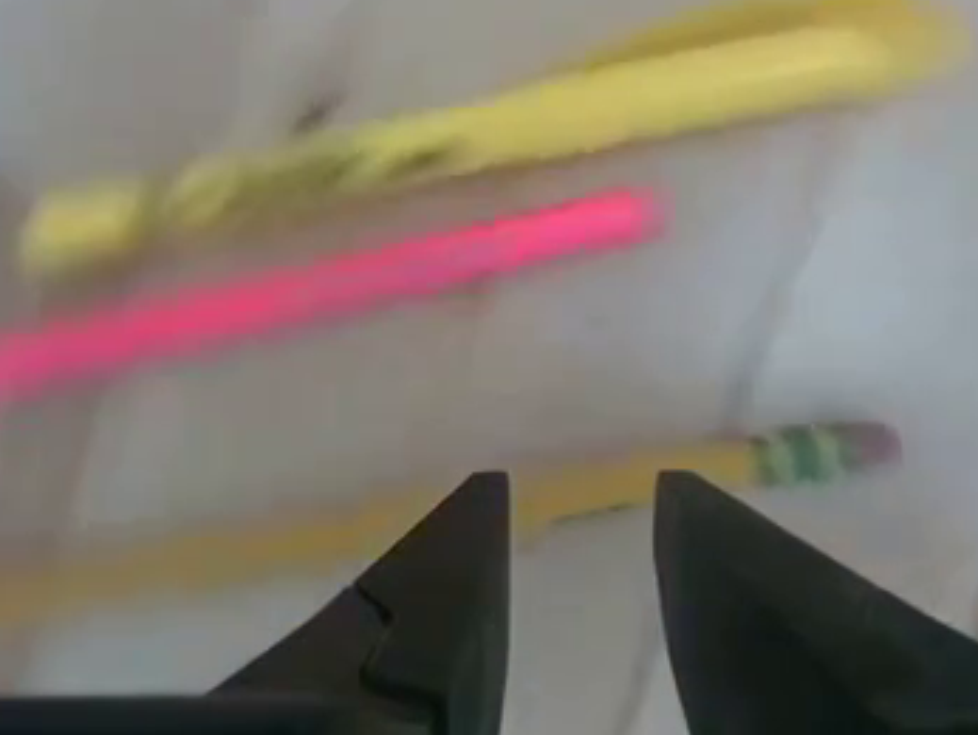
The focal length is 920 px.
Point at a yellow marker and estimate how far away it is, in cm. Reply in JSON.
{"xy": [761, 57], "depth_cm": 13.8}
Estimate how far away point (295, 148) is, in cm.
14.0
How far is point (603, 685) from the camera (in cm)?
14.4
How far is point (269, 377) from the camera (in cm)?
14.3
